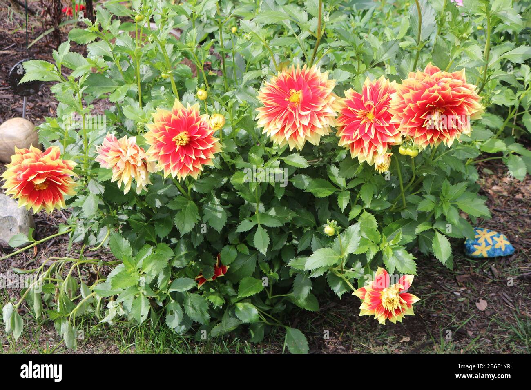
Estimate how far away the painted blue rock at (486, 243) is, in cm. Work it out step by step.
Opposite edges: (464, 246), (513, 247)
Actual size ≈ 27.1 cm
Apparent size = √((513 - 464)² + (247 - 246)²) = 49 px
Focal length ≈ 520 px
Distance = focal length · actual size / apparent size = 520 · 27.1 / 49 = 287.6 cm
